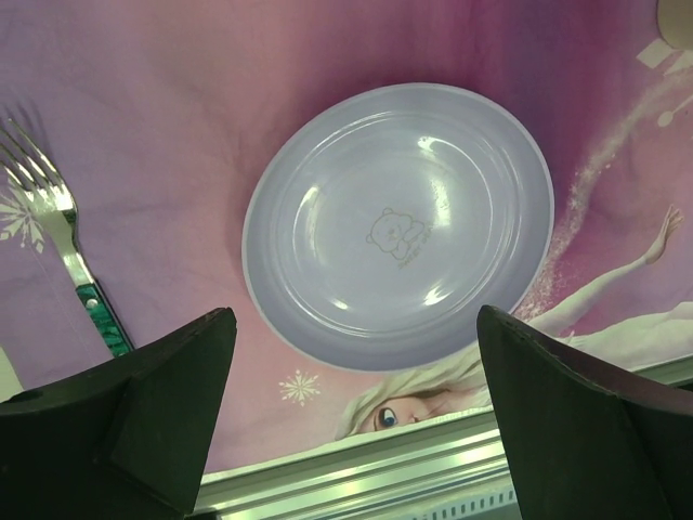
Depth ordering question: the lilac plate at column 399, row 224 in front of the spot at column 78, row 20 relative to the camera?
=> No.
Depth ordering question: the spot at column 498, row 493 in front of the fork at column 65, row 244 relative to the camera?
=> No.
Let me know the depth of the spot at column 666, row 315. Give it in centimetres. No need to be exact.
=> About 37 centimetres.
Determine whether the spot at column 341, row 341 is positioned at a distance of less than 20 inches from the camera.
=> Yes.
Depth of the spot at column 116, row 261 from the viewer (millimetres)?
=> About 262 millimetres.
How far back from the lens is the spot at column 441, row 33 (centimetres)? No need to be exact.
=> About 23 centimetres.
